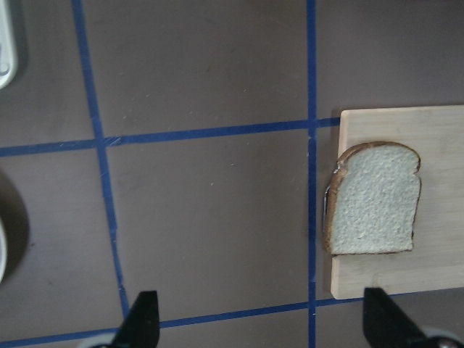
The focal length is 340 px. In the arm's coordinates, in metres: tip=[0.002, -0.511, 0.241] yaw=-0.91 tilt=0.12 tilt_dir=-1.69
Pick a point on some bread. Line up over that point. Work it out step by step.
Bread: at (374, 191)
Going straight down, the gripper lands at: (225, 184)
Error right in the image ~ 0.167 m
Error up in the image ~ -0.010 m
Image right, in the arm's axes = (cos(yaw), sin(yaw)) = (cos(-0.91), sin(-0.91)) = (0.614, -0.790)
Image up, in the arm's axes = (-sin(yaw), cos(yaw)) = (0.790, 0.614)
Move = error right * image right + error up * image up = 0.167 * (0.614, -0.790) + (-0.010) * (0.790, 0.614) = (0.095, -0.138) m
New position = tip + move = (0.002, -0.511) + (0.095, -0.138) = (0.097, -0.649) m
Distance to move = sqrt(0.095**2 + (-0.138)**2) = 0.168 m
Lined up already (within 0.02 m)? 0.168 >= 0.02, so no
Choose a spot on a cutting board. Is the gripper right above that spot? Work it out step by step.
Cutting board: at (431, 130)
Going straight down, the gripper lands at: (225, 184)
Error right in the image ~ 0.236 m
Error up in the image ~ 0.057 m
Image right, in the arm's axes = (cos(yaw), sin(yaw)) = (cos(-0.91), sin(-0.91)) = (0.614, -0.790)
Image up, in the arm's axes = (-sin(yaw), cos(yaw)) = (0.790, 0.614)
Move = error right * image right + error up * image up = 0.236 * (0.614, -0.790) + 0.057 * (0.790, 0.614) = (0.190, -0.151) m
New position = tip + move = (0.002, -0.511) + (0.190, -0.151) = (0.192, -0.662) m
Distance to move = sqrt(0.190**2 + (-0.151)**2) = 0.243 m
Lined up (within 0.02 m)? 0.243 >= 0.02, so no
